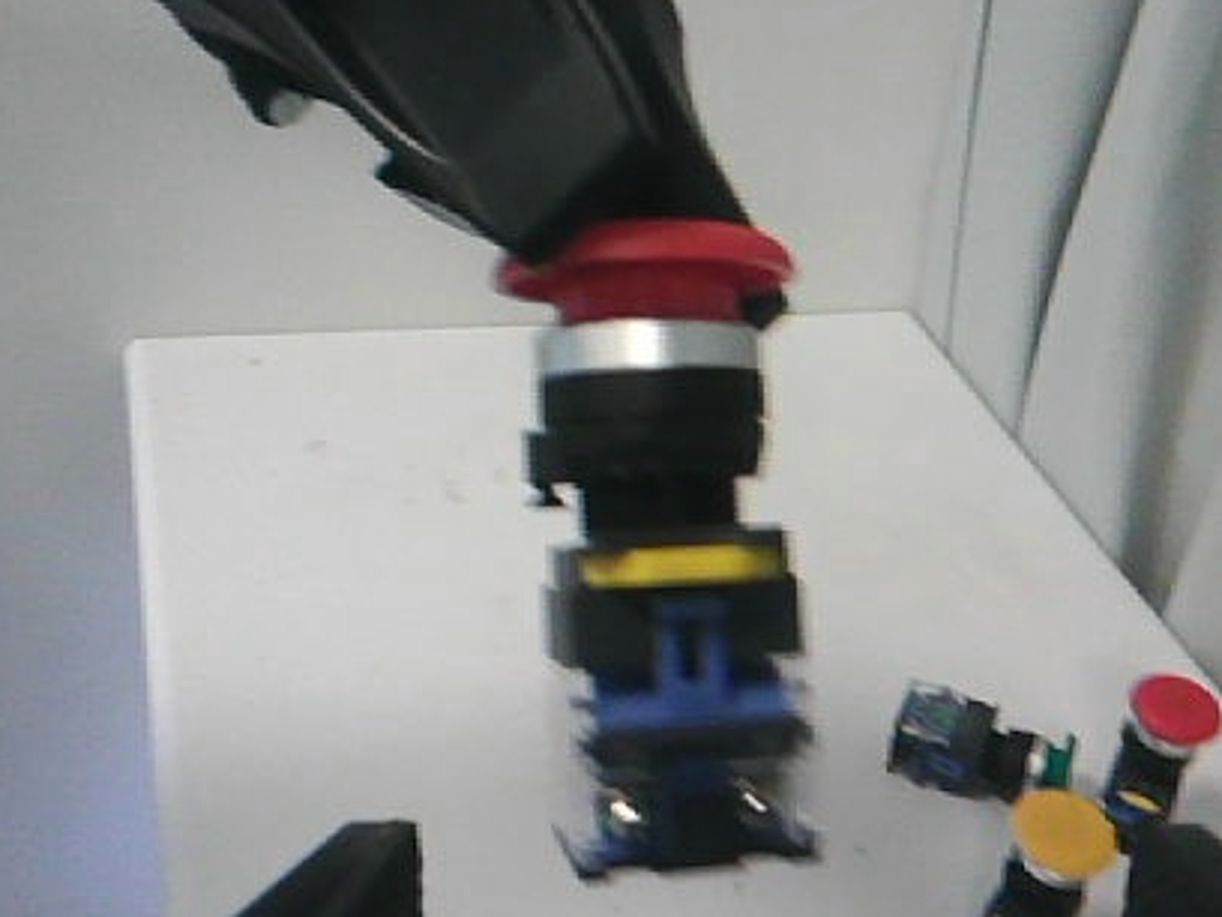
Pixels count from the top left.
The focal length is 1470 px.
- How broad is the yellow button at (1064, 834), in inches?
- Approximately 1.5 in.
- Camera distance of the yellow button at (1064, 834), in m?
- The camera is 0.539 m from the yellow button at (1064, 834).
